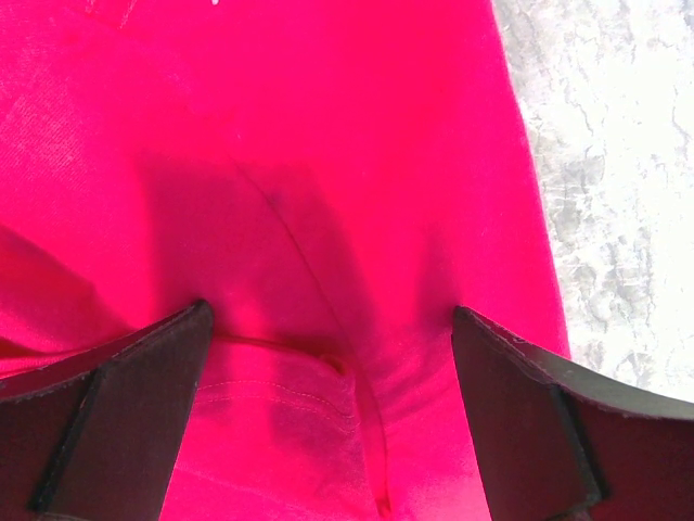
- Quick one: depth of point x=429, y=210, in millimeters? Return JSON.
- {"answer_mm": 141}
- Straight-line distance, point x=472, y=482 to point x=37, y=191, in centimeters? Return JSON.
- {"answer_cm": 19.7}
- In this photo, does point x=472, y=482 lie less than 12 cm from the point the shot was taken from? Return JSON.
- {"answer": false}
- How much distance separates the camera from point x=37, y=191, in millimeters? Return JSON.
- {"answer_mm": 124}
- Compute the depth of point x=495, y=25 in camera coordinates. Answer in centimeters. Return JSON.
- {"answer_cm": 12.5}
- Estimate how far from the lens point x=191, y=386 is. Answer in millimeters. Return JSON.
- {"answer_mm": 134}
